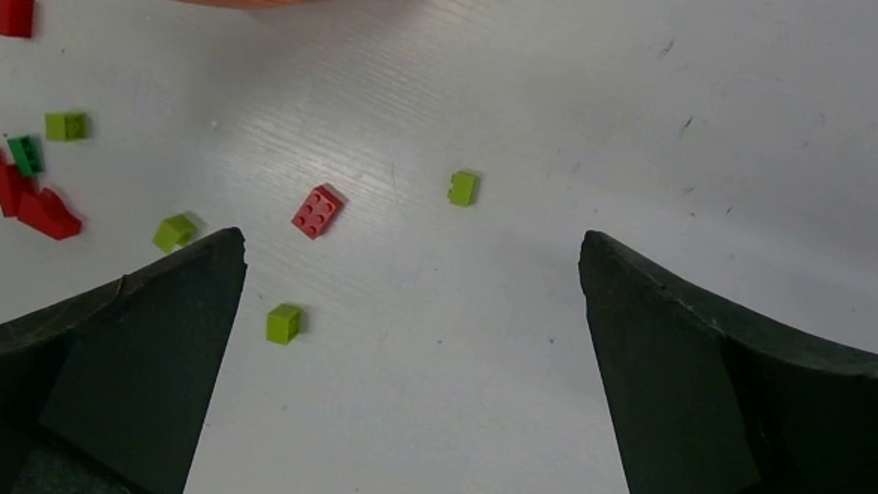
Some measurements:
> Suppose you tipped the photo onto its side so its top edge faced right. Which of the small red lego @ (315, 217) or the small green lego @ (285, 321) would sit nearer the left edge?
the small green lego
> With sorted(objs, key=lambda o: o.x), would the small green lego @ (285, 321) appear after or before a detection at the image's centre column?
before
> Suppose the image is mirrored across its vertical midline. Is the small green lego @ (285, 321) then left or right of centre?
right
